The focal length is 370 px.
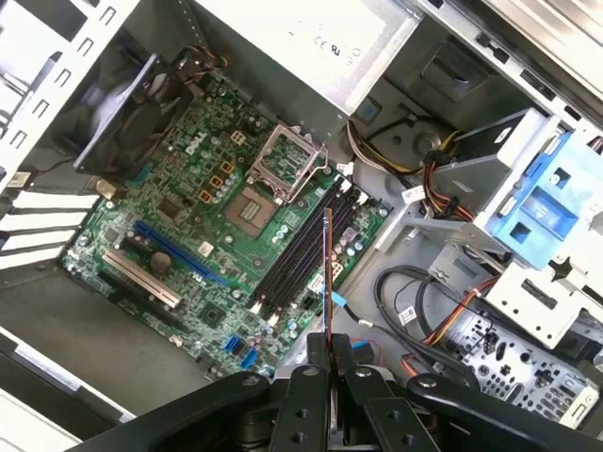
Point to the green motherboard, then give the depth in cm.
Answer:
(188, 221), 37.8 cm

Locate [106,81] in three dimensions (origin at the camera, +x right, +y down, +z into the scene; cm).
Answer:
(-12.2, -9.3, 23.1)

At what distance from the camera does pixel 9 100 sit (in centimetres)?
36.2

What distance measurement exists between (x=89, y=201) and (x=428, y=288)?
35.7 centimetres

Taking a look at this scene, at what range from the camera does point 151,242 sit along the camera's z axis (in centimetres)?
37.5

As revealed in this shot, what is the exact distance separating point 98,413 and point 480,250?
29.0 cm

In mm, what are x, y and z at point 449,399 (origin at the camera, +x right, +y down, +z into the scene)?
(40, 45, 99)

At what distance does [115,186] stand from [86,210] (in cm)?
4.2

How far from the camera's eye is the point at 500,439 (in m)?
0.09

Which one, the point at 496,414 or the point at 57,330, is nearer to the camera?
the point at 496,414

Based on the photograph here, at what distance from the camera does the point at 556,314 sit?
0.818 feet

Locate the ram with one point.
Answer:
[328, 282]

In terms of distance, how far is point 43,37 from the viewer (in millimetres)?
365

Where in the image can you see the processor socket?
[281, 163]

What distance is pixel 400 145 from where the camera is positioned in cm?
39.2

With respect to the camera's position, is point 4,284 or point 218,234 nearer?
point 4,284

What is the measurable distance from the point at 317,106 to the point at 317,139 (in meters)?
0.09

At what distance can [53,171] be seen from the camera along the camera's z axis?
10.30 inches

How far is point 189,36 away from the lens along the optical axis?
0.971 feet
